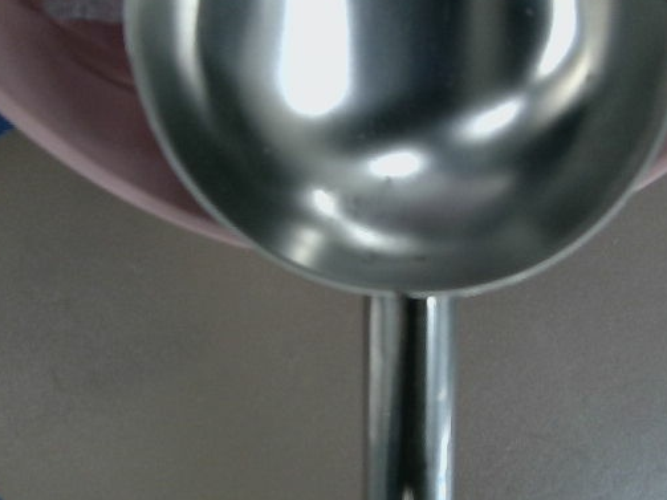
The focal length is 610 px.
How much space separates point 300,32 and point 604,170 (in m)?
0.061

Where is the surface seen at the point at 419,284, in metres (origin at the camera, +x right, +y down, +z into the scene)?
(0.015, 0.006, 0.109)

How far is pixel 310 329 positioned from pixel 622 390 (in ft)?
0.471

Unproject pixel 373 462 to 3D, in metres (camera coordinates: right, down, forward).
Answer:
(0.007, 0.039, 0.115)

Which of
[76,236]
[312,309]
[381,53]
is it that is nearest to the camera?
[381,53]

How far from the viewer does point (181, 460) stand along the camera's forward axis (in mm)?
261

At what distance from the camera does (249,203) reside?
0.114 m

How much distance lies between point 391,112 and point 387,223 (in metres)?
0.020

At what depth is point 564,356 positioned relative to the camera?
10.29 inches

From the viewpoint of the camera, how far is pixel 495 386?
26.4 centimetres

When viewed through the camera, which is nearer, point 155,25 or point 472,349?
point 155,25

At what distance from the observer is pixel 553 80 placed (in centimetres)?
11.2

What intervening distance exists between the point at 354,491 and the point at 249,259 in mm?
122

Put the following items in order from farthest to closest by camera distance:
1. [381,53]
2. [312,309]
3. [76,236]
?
[312,309], [76,236], [381,53]

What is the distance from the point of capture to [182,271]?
9.04 inches

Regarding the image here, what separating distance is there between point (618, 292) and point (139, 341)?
194 millimetres

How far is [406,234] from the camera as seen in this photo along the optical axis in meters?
0.111

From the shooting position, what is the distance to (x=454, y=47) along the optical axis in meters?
0.110

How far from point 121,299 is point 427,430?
154mm

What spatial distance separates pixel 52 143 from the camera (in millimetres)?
117

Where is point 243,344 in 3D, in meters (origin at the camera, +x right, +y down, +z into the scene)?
(-0.035, 0.037, 0.244)

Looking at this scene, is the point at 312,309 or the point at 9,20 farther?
the point at 312,309

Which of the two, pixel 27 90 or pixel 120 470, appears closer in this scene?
pixel 27 90
